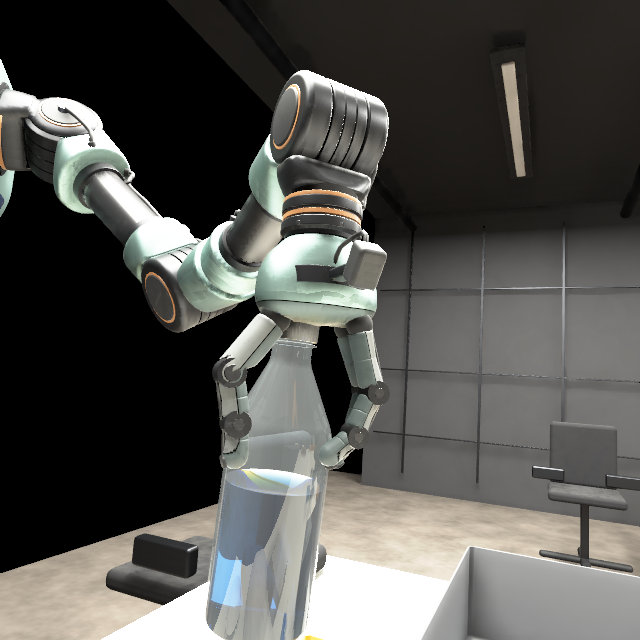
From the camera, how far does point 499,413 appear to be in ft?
17.197

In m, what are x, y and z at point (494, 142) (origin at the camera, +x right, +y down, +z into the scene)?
(1.396, -1.420, 4.069)

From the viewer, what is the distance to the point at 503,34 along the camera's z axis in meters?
2.844

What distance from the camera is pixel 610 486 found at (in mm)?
3259

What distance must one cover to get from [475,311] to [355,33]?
3340 mm

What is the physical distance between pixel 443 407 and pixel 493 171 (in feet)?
8.068

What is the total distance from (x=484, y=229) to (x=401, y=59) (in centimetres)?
275.8

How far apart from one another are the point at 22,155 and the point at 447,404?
17.041 feet

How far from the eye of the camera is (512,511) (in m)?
4.894

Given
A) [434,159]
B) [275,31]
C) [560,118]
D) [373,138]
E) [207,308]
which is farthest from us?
[434,159]

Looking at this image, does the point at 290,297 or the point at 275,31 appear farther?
the point at 275,31

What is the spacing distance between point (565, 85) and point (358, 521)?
3518 millimetres

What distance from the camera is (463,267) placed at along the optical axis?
559.8 centimetres

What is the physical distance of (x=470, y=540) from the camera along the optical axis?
3842mm

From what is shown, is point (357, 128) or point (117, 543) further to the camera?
point (117, 543)

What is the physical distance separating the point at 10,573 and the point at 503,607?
113.60 inches

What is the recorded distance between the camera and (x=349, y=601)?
2.758 feet

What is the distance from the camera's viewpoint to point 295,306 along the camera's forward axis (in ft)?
1.127

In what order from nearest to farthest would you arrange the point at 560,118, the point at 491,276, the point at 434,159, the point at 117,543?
the point at 117,543 → the point at 560,118 → the point at 434,159 → the point at 491,276

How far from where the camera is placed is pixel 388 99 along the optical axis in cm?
356.0

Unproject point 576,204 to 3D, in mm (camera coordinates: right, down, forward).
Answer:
(2632, -1185, 5221)

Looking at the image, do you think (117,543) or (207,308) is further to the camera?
(117,543)

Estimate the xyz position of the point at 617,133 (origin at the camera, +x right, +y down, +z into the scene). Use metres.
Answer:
(2.229, -1.397, 3.811)
